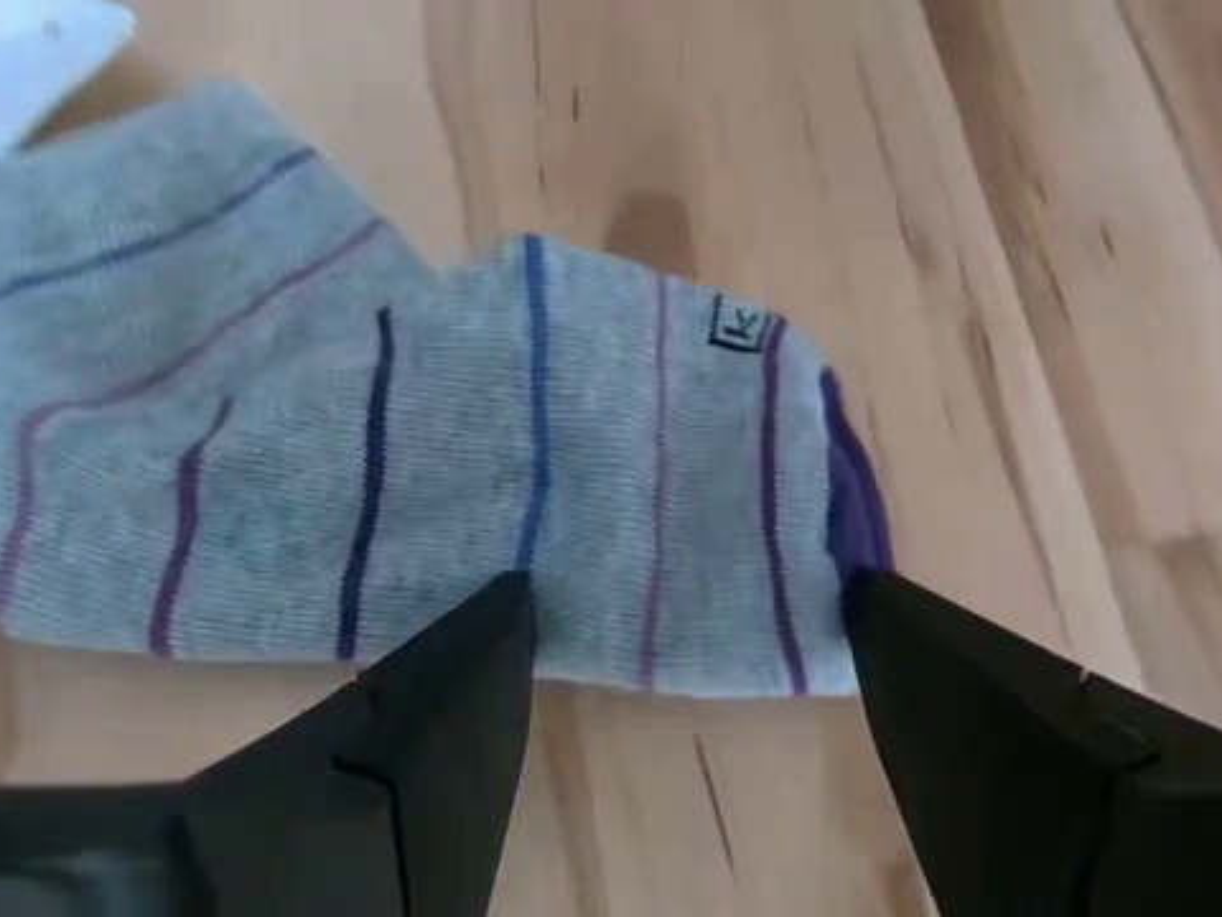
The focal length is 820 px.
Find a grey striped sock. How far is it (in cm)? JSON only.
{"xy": [383, 497], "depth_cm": 11.1}
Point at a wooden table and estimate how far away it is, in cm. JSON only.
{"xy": [1121, 281], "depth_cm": 14.5}
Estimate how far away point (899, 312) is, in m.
0.139
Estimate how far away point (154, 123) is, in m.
0.123
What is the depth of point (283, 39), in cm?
14.1
